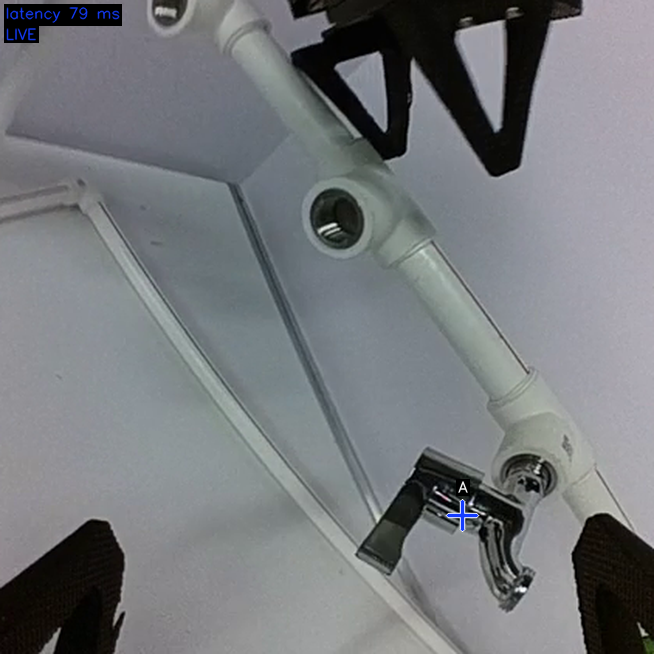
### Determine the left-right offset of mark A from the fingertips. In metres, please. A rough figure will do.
0.04 to the right

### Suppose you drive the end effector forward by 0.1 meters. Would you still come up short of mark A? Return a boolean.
false

